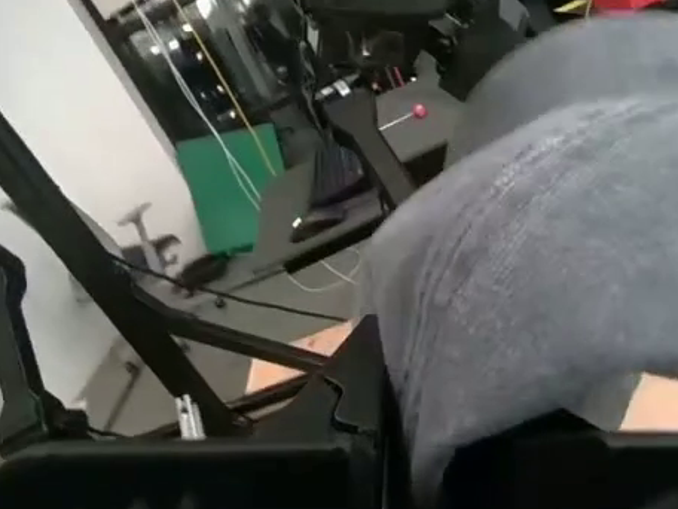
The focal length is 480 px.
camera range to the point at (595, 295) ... 6.3 centimetres.
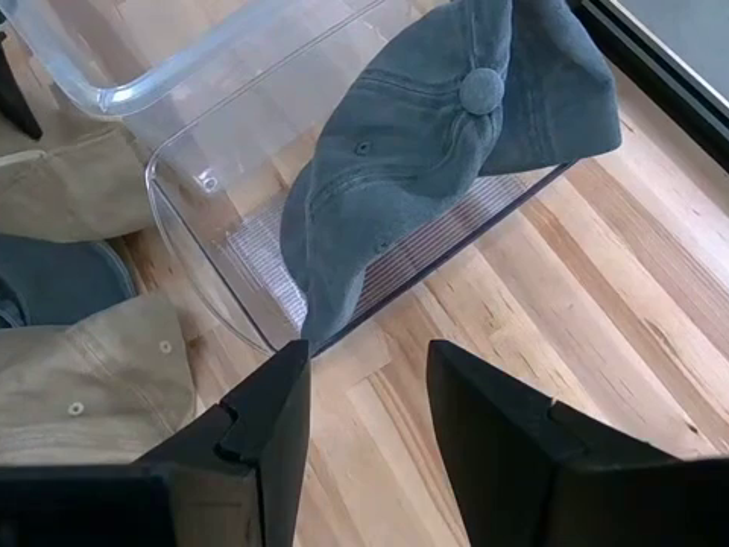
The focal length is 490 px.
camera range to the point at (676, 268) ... 35.4 centimetres.
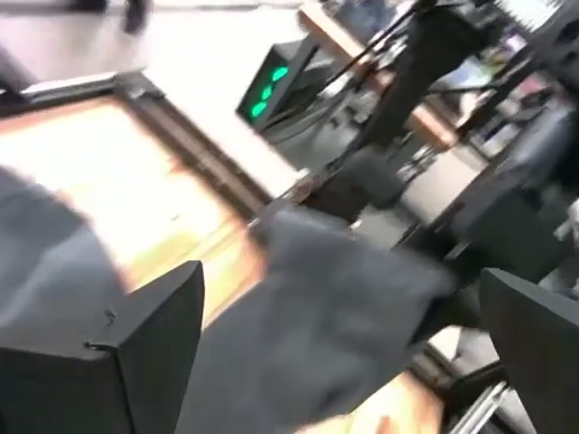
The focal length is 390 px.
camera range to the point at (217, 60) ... 254.4 centimetres.
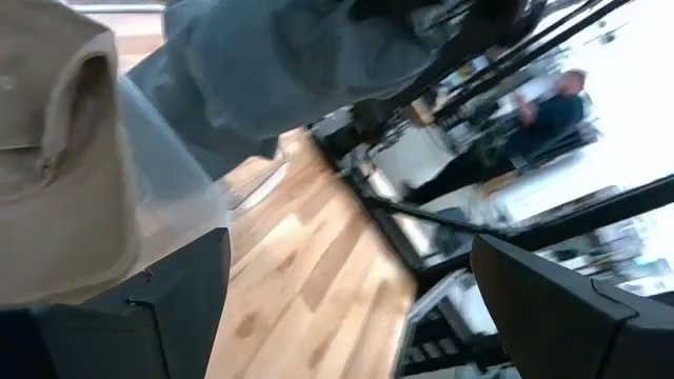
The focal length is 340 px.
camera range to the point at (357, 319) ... 57.0 centimetres.
